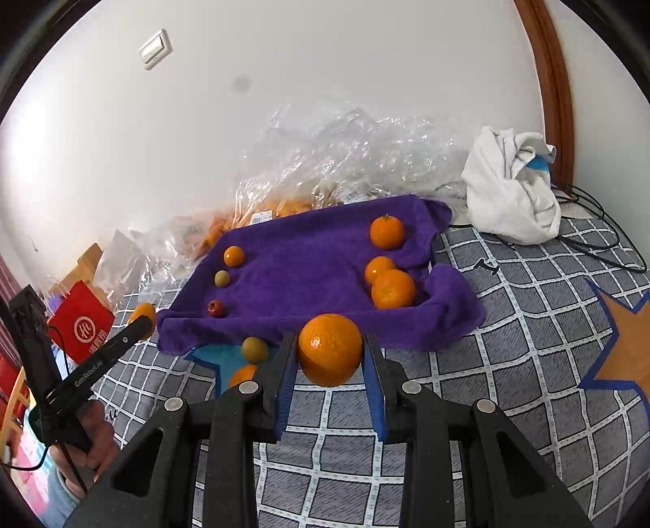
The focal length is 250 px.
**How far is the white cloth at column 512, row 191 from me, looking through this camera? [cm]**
21.0

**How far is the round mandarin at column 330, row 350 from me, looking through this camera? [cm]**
10.1

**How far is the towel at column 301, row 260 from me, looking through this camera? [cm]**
33.9

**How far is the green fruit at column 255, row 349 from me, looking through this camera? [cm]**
22.5

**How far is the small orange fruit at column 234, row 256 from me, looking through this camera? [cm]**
36.6

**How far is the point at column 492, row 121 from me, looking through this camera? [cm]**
35.1

